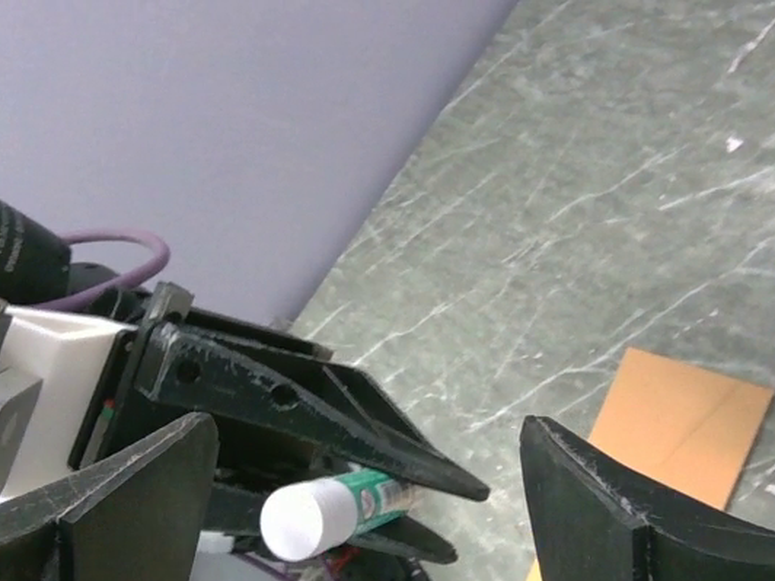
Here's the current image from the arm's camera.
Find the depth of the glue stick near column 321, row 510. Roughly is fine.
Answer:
About 0.17 m.
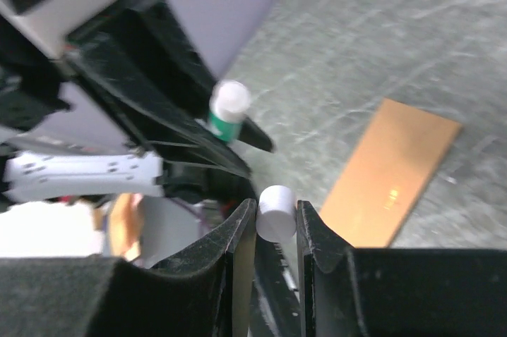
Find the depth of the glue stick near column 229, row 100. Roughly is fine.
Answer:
About 0.16 m.
